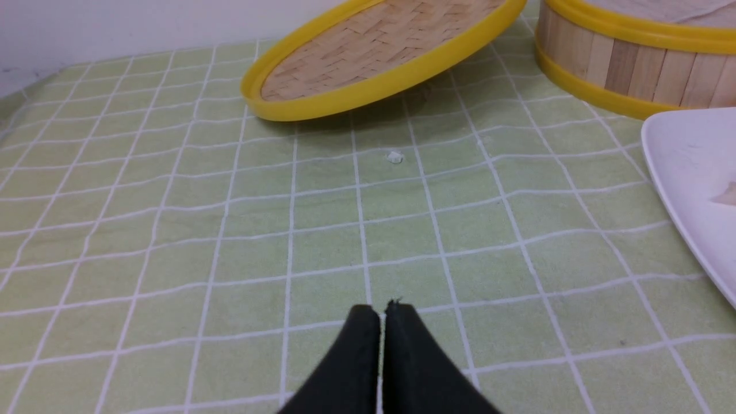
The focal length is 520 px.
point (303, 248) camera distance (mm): 335
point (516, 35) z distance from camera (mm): 518
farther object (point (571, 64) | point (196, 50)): point (196, 50)
